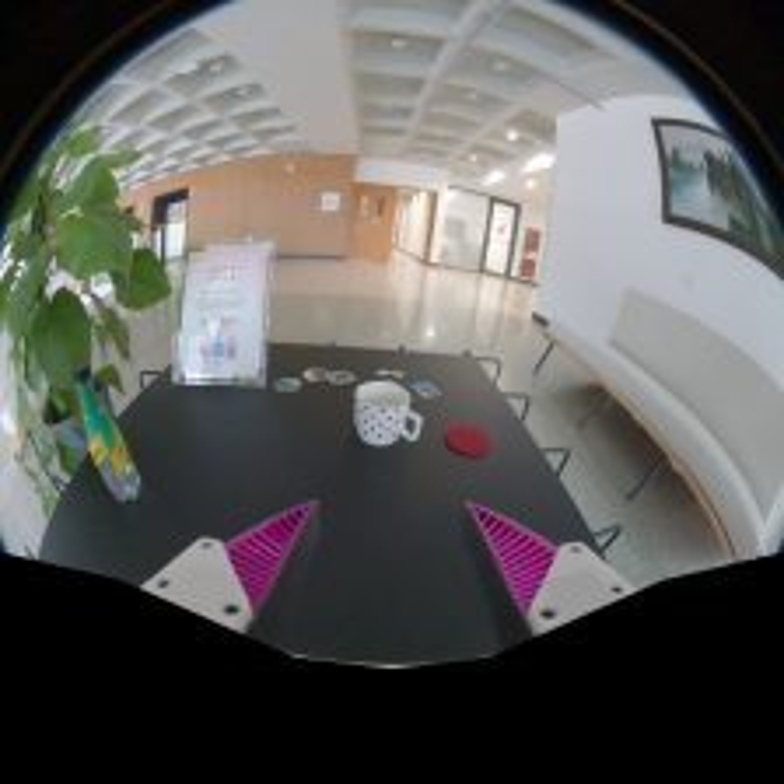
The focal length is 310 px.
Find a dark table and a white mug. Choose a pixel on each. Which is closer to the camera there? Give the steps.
Dark table: at (351, 526), depth ≈ 36.5 cm
White mug: at (383, 418), depth ≈ 49.0 cm
Depths: 36.5 < 49.0
Closer to the camera: dark table
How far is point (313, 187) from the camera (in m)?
6.08
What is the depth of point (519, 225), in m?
6.67
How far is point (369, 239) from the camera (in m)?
7.08
